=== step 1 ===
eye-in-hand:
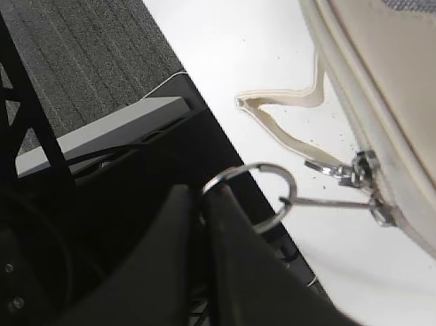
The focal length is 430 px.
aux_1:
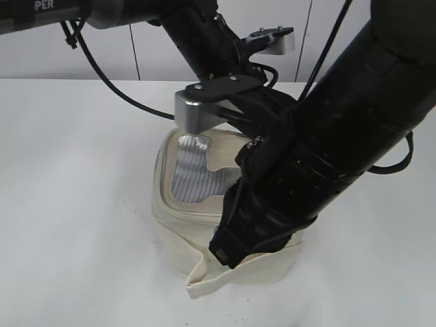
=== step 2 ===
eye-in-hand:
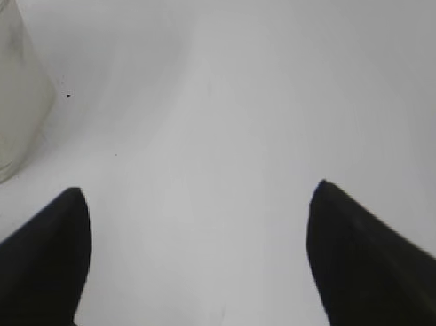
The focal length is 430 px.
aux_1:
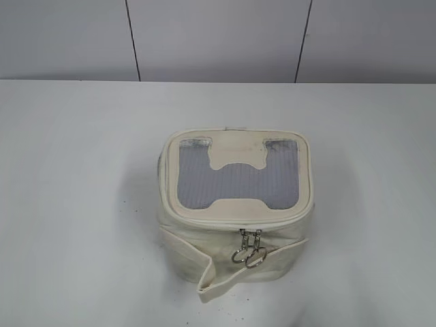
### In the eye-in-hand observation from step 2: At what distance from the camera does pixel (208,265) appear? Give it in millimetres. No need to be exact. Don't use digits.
three hundred thirty-four millimetres

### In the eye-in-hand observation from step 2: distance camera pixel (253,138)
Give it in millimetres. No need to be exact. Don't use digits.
three hundred ninety-seven millimetres

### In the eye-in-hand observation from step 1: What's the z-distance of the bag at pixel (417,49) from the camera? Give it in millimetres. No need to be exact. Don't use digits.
one hundred forty-six millimetres

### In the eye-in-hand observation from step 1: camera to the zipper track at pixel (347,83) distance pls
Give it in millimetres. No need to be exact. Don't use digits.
one hundred fifty-nine millimetres

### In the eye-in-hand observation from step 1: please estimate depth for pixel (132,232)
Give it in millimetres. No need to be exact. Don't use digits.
five hundred fifty-five millimetres

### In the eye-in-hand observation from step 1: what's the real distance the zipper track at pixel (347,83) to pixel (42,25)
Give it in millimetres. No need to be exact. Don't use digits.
one thousand four hundred thirty millimetres

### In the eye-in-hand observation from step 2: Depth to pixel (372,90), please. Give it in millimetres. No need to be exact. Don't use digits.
four hundred twenty-nine millimetres

